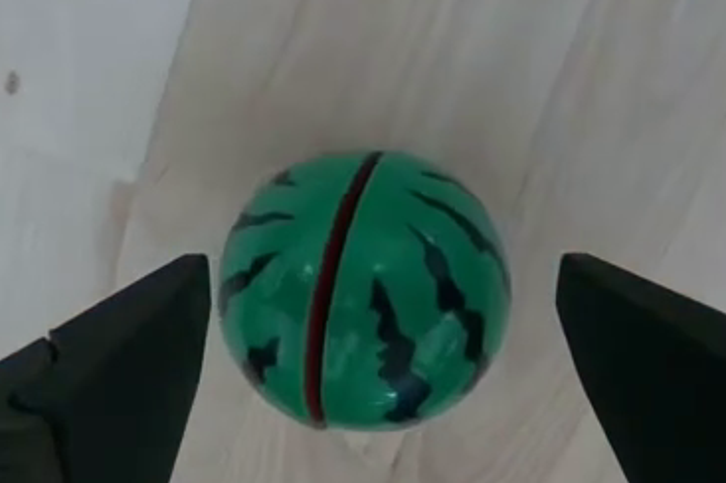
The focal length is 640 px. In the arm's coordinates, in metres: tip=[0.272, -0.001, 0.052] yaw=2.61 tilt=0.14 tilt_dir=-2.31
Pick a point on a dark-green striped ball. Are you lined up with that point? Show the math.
Dark-green striped ball: at (363, 289)
Where the gripper would land: (385, 271)
Error right in the picture ≈ -0.004 m
Error up in the picture ≈ -0.003 m
Picture right, in the arm's axes = (cos(yaw), sin(yaw)) = (cos(2.61), sin(2.61)) = (-0.862, 0.507)
Picture up, in the arm's axes = (-sin(yaw), cos(yaw)) = (-0.507, -0.862)
Move = error right × picture right + error up × picture up = -0.004 × (-0.862, 0.507) + (-0.003) × (-0.507, -0.862) = (0.005, 0.001) m
Target = tip + move = (0.272, -0.001) + (0.005, 0.001) = (0.277, 0.000) m
Distance to move = √(0.005² + 0.001²) = 0.005 m
Lined up (within 0.02 m)? 0.005 < 0.02, so yes
